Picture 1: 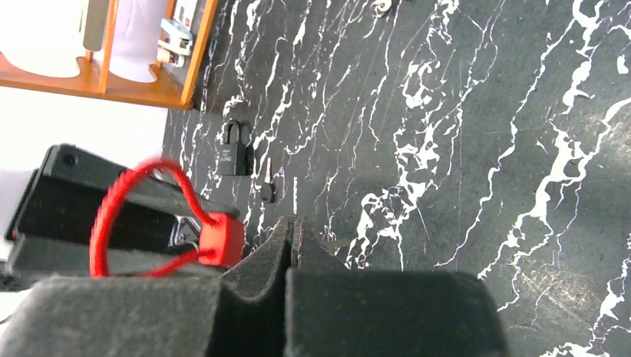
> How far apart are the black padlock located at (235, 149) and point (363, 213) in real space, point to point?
around 23.5 cm
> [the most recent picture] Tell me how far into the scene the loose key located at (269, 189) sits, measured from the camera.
around 46.2 cm
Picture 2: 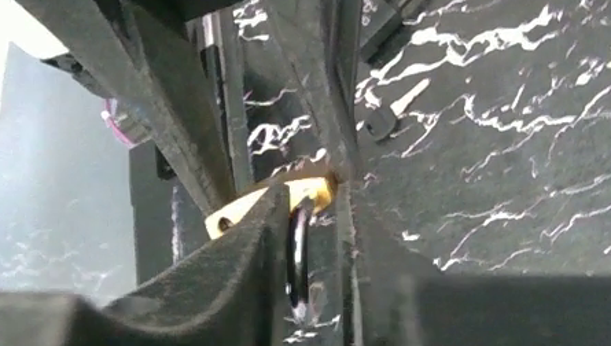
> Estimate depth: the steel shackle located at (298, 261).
around 13.8 cm
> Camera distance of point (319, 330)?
around 45.6 cm
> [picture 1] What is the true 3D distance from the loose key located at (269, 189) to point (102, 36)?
around 35.6 cm
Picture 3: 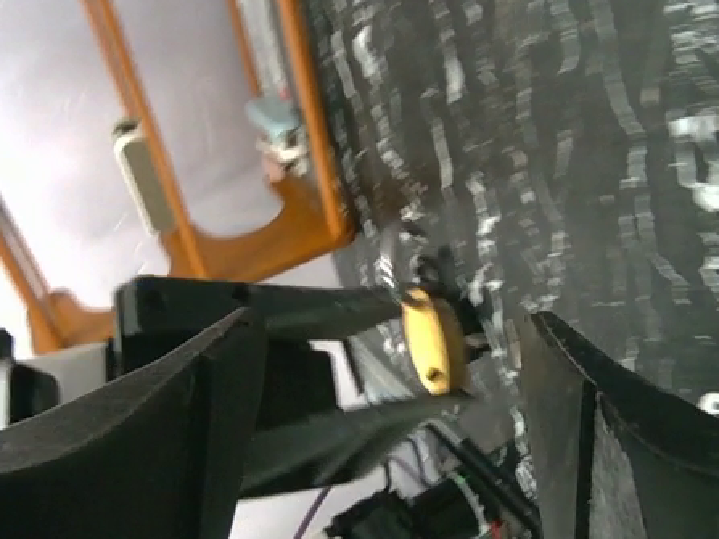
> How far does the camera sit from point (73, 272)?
around 79.0 cm
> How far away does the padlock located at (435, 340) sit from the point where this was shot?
around 25.7 cm
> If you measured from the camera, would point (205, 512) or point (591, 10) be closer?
point (205, 512)
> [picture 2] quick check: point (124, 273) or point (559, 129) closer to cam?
point (559, 129)
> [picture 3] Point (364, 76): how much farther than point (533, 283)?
around 11.1 cm
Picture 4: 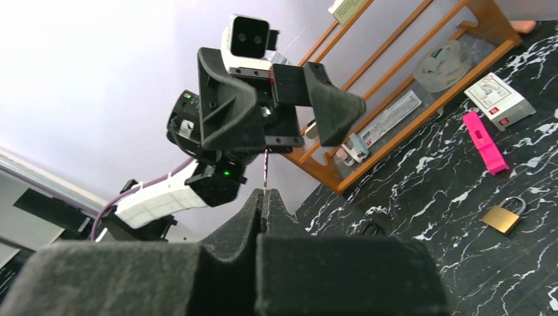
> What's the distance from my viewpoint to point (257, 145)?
around 27.3 cm
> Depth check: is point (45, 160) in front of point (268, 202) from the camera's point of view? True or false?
false
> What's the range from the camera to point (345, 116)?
around 25.0 cm
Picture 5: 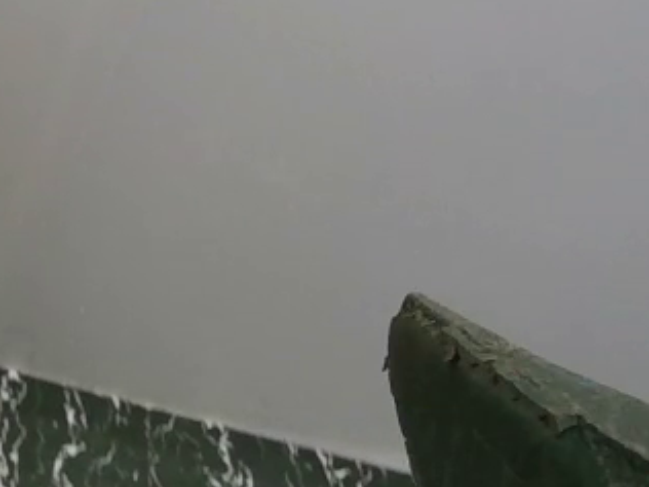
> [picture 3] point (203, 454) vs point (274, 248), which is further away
point (274, 248)
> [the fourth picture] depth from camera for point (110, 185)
around 84.5 cm
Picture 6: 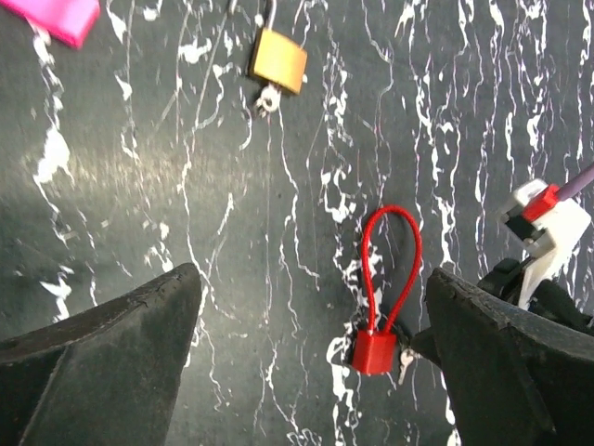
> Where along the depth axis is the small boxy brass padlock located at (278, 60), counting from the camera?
around 26.8 cm
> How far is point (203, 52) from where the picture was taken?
around 25.4 cm
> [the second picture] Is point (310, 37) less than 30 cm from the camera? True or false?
true
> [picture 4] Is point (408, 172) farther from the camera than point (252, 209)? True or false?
true
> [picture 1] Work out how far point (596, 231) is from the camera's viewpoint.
around 21.7 cm
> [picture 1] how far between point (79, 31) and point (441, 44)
around 53.4 cm
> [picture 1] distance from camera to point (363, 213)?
around 35.3 cm
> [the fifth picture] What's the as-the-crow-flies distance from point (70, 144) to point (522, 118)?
around 37.7 cm
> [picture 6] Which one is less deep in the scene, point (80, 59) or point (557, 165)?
point (80, 59)
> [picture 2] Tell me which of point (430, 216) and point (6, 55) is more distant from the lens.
point (6, 55)
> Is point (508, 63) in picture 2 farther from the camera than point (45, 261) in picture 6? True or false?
true
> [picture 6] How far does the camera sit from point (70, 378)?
around 7.3 cm
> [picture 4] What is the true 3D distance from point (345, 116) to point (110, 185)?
around 82.5 cm
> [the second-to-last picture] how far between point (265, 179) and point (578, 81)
around 26.5 cm
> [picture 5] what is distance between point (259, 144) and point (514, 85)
around 21.1 cm
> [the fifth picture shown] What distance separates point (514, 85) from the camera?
around 76.4 cm
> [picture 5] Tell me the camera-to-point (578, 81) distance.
around 77.6 cm
